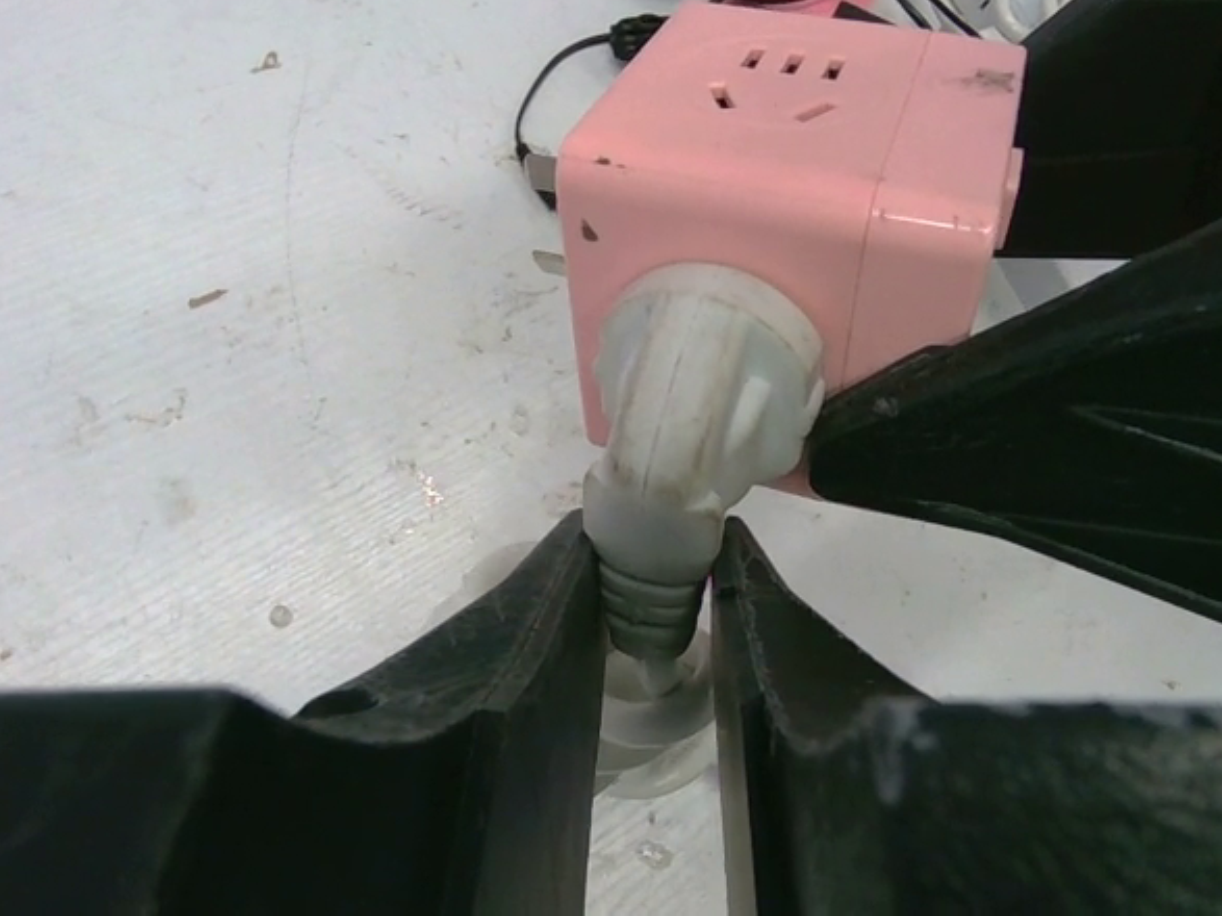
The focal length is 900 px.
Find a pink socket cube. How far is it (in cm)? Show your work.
Location: (790, 150)
Opposite edges: (564, 234), (1016, 179)
Apparent span = √((1016 - 564)² + (234 - 179)²) = 455 px
True span ≈ 6.0 cm
Distance = focal length · true span / apparent span = 900 · 6.0 / 455 = 11.9 cm
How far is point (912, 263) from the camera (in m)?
0.114
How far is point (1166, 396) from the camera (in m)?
0.106
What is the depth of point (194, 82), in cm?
31.7
